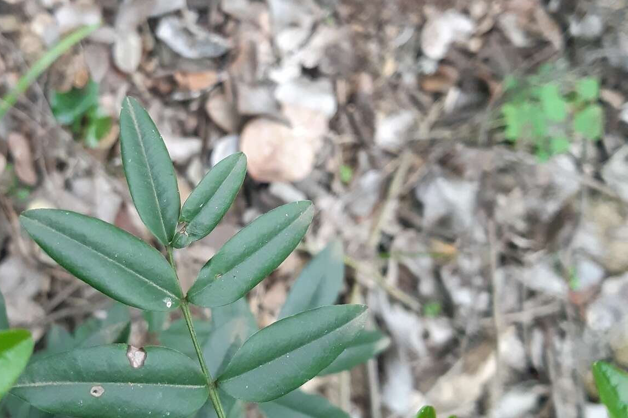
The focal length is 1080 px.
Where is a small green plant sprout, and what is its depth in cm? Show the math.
Location: (551, 112)
Opposite edges: (502, 117), (601, 107)
Span in pixels = sqrt((601 - 502)^2 + (117 - 107)^2) = 100 px
Actual span: about 5.3 cm
Depth = focal length * actual span / span in pixels = 1080 * 5.3 / 100 = 57.2 cm
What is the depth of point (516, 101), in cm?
57.5
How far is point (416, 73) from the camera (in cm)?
57.1
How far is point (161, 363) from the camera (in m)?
0.277
